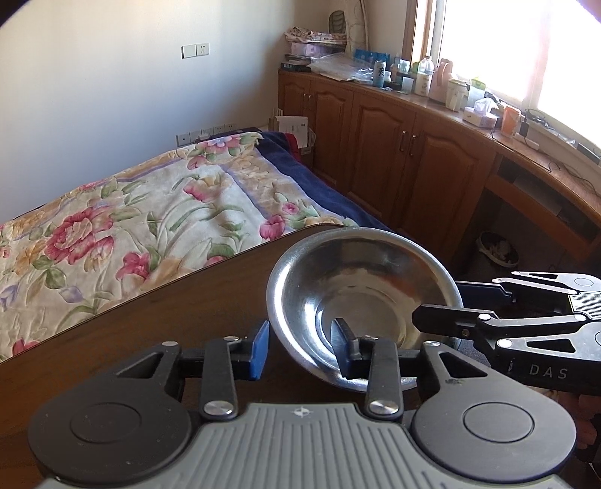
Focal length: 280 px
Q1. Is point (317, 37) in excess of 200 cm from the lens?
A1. no

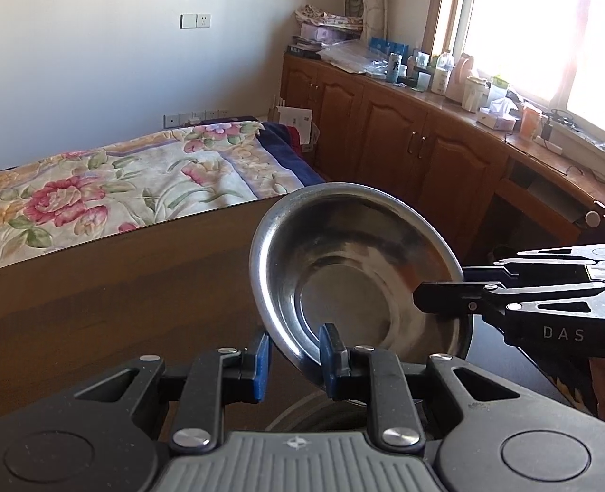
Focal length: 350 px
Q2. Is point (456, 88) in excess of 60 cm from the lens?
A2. yes

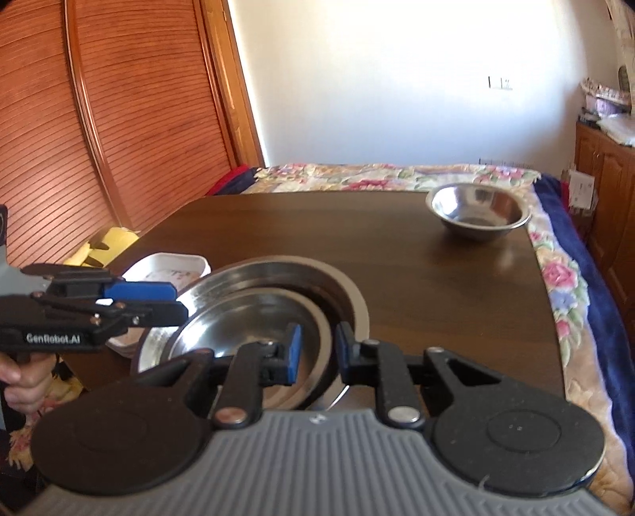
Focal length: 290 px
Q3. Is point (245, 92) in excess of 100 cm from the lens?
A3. yes

